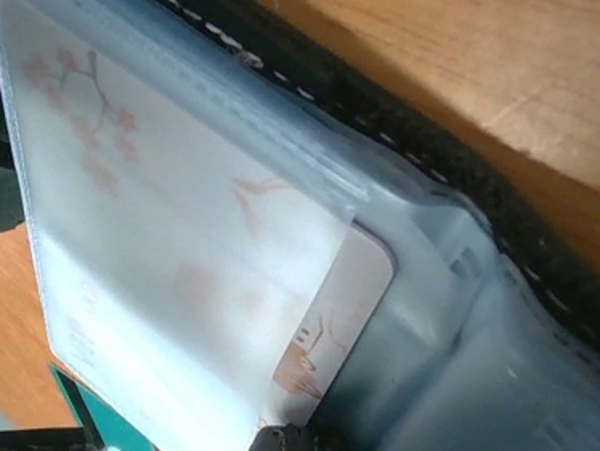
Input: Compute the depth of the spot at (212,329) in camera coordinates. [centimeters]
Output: Around 8.6 cm
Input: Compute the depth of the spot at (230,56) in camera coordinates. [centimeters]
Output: Around 6.2 cm
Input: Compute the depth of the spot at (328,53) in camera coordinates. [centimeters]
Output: Around 5.9 cm
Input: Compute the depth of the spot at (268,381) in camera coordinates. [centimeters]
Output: Around 8.5 cm
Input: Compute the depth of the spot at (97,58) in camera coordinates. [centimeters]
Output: Around 6.9 cm
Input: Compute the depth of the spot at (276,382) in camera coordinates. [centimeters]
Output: Around 8.4 cm
